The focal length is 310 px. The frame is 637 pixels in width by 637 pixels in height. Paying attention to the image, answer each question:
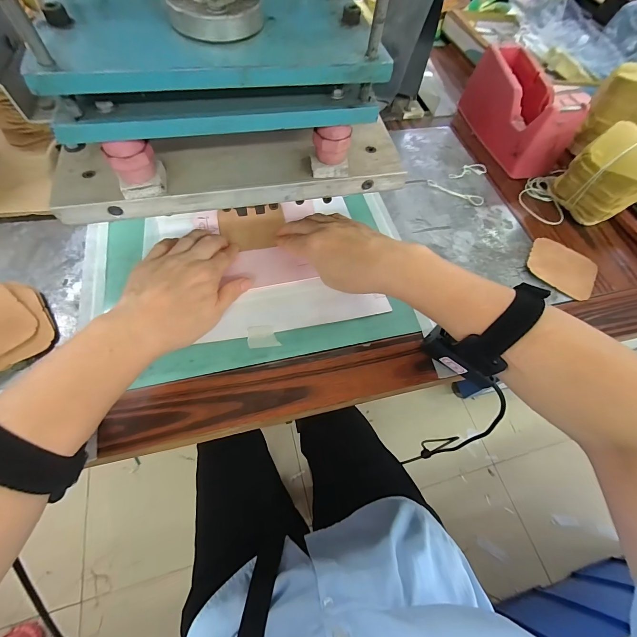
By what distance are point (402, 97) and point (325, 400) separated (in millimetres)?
506

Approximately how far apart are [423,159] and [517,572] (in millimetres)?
1077

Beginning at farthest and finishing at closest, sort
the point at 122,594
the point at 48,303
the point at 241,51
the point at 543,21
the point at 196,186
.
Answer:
the point at 122,594
the point at 543,21
the point at 48,303
the point at 196,186
the point at 241,51

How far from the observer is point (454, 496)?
3.177 ft

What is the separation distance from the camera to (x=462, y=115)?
535mm

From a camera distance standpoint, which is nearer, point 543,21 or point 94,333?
point 94,333

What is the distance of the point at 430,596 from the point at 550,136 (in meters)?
0.588

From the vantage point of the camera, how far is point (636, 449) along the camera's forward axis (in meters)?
0.199

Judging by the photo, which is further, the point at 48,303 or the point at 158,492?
the point at 158,492

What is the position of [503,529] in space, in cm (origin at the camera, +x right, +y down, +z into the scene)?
(55.0, 62.5, 92.5)

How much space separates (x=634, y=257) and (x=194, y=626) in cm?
72.5

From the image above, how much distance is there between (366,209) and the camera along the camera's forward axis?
415 millimetres

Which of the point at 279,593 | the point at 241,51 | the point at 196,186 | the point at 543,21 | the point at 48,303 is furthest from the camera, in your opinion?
the point at 543,21

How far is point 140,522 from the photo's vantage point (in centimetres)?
84.8

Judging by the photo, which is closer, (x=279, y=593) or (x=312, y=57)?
(x=312, y=57)

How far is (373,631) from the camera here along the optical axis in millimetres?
229

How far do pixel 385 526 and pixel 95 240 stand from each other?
0.522m

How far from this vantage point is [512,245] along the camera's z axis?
40.2cm

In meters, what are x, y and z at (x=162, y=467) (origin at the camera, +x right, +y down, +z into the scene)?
(-0.457, 0.436, 0.912)

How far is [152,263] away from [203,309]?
0.202 ft

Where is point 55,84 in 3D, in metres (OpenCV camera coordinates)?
(-0.150, -0.134, 0.178)

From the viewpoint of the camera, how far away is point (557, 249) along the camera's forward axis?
0.403 meters

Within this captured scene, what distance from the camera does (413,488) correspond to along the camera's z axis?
0.530 metres
